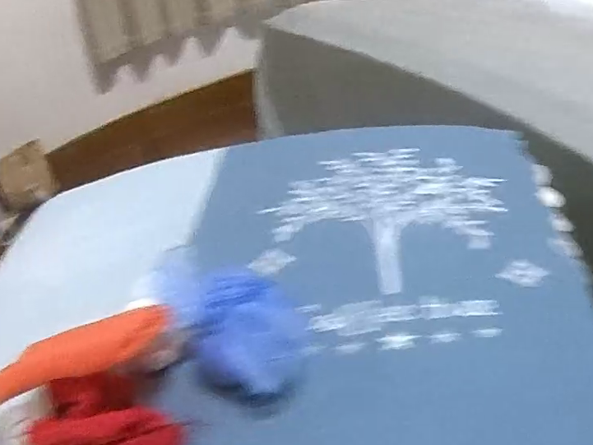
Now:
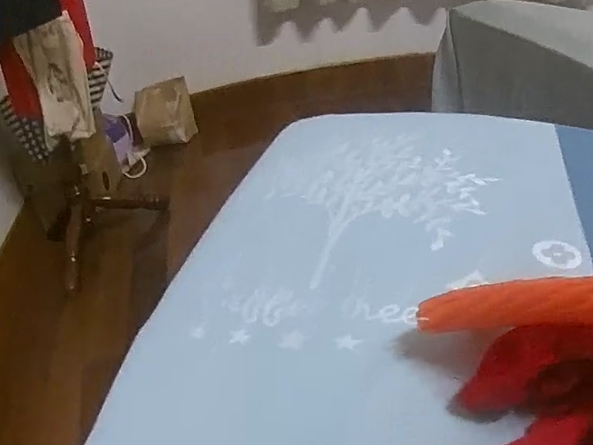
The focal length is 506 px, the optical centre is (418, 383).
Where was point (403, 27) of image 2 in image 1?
[233, 46]
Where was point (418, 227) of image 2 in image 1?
[70, 288]
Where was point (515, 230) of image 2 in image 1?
[131, 271]
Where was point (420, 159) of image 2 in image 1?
[99, 221]
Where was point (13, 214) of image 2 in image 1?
out of view
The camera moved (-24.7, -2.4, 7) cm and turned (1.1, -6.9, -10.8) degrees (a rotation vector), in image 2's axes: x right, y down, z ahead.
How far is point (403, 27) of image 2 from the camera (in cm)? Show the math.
Same point in image 1: (233, 46)
Lens distortion: too large to triangulate
Depth ≈ 175.4 cm
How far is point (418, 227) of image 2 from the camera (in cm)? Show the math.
Same point in image 1: (70, 288)
Lens distortion: too large to triangulate
Depth ≈ 33.7 cm
